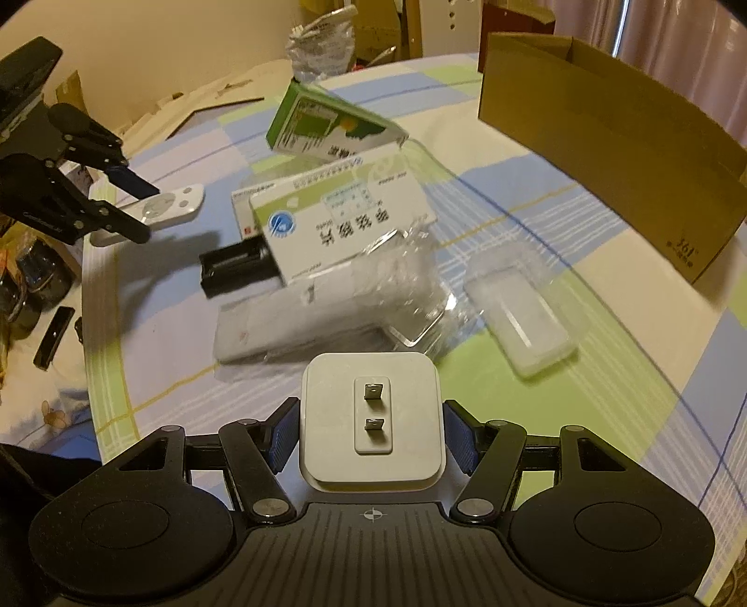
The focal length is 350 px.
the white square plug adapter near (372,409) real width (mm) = 51
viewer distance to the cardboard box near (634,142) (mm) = 228
